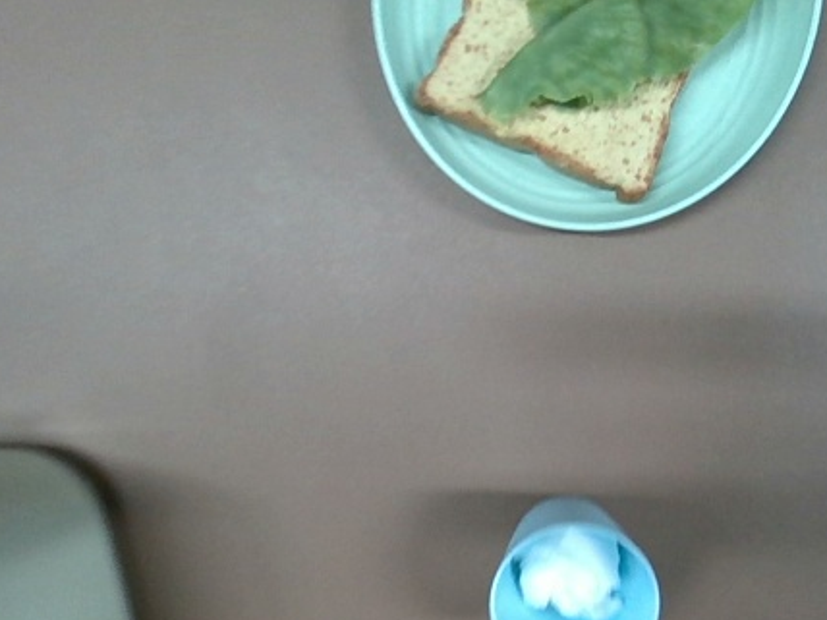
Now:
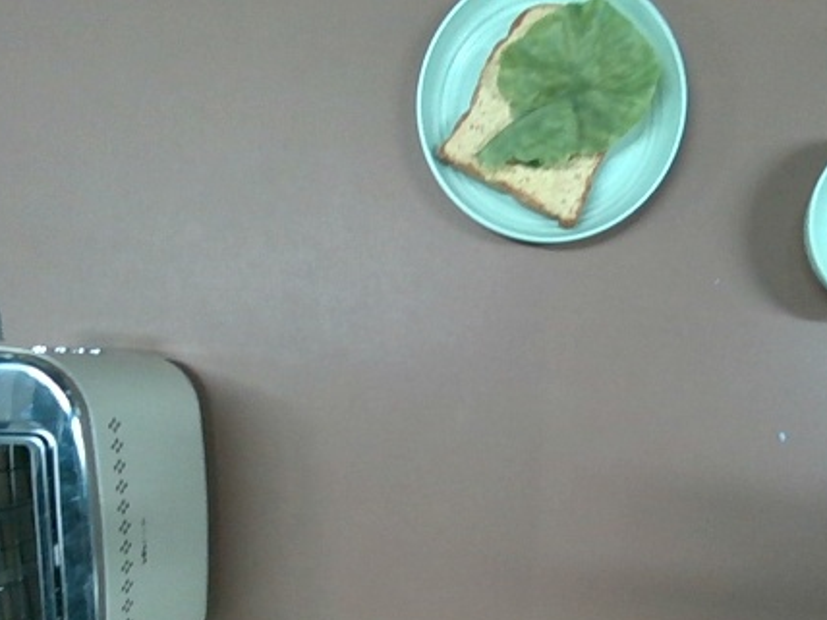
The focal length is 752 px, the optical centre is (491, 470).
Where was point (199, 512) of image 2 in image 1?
out of view
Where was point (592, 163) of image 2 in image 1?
[668, 93]
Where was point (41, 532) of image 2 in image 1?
out of view
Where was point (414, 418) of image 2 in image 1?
[419, 501]
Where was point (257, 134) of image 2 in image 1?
[128, 88]
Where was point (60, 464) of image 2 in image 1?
out of view
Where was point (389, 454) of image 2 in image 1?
[388, 554]
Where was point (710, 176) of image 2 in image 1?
out of view
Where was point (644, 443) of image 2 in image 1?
[758, 511]
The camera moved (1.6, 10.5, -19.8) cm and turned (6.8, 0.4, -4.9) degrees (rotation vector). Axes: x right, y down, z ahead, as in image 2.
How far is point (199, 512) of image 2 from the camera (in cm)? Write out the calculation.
In image 1: out of view, so can't triangulate
Depth ≈ 60.1 cm
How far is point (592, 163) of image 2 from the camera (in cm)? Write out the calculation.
In image 1: (668, 93)
Lens distortion: small
Without the rotation = (668, 93) rotated by (-6.8, -0.4, 4.9) degrees = (680, 214)
Disparity in x = 680 - 592 = 88 px
Pixels from centre = 680 - 491 = 189 px
Depth = (focal length × move right - pixels from centre × move ahead) / disparity = (752 × 1.6 - 189 × (-19.8)) / 88 = (1203.2 - (-3742.2)) / 88 = 4945.4 / 88 = 56.2 cm
